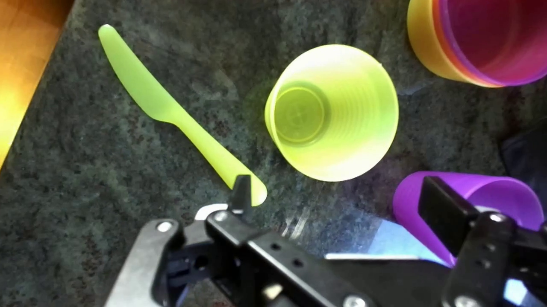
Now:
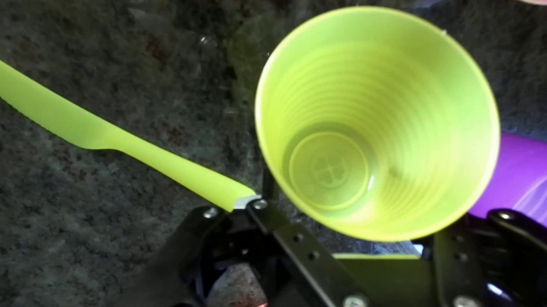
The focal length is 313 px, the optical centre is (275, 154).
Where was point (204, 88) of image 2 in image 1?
[251, 98]
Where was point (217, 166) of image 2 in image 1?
[242, 160]
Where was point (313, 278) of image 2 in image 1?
on the gripper
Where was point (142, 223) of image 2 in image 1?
[168, 195]
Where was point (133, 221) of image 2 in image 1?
[161, 190]
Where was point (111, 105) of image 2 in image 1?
[183, 92]
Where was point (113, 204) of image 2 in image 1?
[152, 170]
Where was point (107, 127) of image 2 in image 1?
[174, 106]
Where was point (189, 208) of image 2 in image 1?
[210, 191]
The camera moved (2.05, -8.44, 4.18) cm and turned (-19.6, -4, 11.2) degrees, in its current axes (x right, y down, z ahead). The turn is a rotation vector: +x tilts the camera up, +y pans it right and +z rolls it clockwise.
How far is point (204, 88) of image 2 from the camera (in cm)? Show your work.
In image 1: (251, 98)
Lens distortion: small
Without the rotation = (251, 98) rotated by (19.6, 4, -11.2) degrees = (248, -19)
Disparity in y = -19 − 88 = -107 px
Pixels from centre = -19 − 154 = -173 px
Depth = (focal length × move down − pixels from centre × move ahead) ÷ disparity = (313 × (-8.44) − (-173) × 4.18) ÷ (-107) = (-2641.72 − (-723.14)) ÷ (-107) = -1918.58 ÷ (-107) = 17.9 cm
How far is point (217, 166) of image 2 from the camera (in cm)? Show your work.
In image 1: (242, 160)
Lens distortion: small
Without the rotation = (242, 160) rotated by (19.6, 4, -11.2) degrees = (254, 55)
Disparity in y = 55 − 166 = -111 px
Pixels from centre = 55 − 154 = -99 px
Depth = (focal length × move down − pixels from centre × move ahead) ÷ disparity = (313 × (-8.44) − (-99) × 4.18) ÷ (-111) = (-2641.72 − (-413.82)) ÷ (-111) = -2227.9 ÷ (-111) = 20.1 cm
